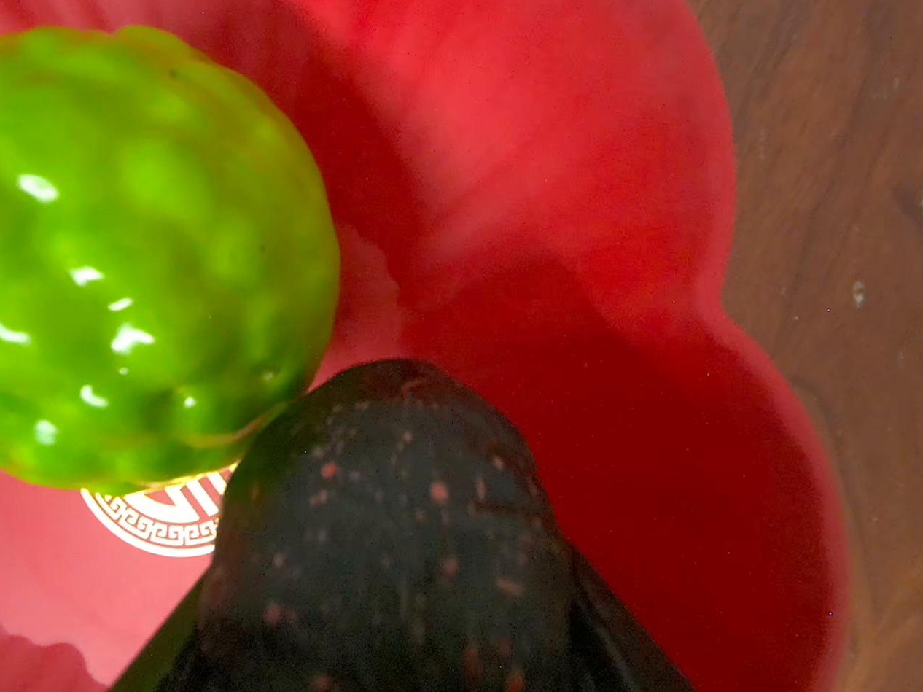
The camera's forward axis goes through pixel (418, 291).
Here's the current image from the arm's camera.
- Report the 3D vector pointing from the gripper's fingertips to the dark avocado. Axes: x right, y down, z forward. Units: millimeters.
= (0, -23, -31)
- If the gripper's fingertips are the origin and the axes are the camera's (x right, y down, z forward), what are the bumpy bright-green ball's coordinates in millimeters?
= (-40, -54, -28)
